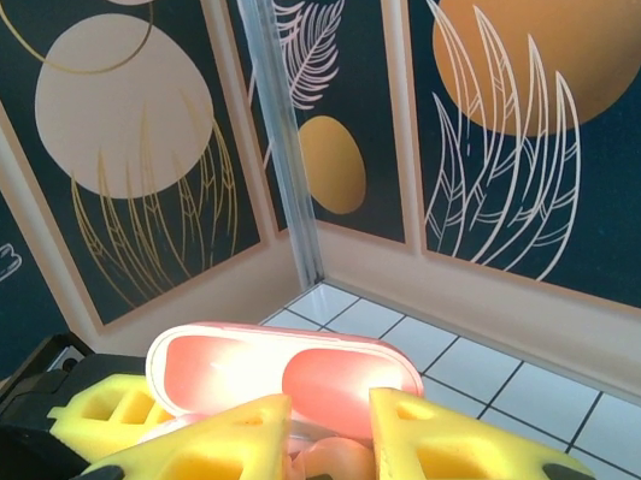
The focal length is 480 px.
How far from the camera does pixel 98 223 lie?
68.3cm

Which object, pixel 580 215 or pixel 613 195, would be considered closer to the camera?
pixel 613 195

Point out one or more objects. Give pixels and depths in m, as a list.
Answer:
- pink earbud (327,478): 0.082 m

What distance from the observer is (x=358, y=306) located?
0.84m

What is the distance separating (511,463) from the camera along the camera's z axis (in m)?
0.06

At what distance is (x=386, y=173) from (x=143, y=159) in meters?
0.37

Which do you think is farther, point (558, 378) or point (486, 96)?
point (558, 378)

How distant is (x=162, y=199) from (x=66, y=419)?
2.163 ft

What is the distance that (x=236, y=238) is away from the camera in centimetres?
85.7

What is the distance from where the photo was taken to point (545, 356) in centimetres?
65.6

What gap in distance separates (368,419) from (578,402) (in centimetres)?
59.9

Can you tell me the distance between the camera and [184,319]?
0.81m

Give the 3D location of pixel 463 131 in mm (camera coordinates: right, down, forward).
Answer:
(185, -141, 616)

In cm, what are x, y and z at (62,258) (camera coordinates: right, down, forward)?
(-36.0, 2.5, 65.9)

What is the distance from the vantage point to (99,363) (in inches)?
5.41

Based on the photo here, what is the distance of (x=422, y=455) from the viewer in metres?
0.07

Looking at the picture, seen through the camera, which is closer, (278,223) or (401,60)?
(401,60)

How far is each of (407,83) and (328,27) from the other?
16.0 cm
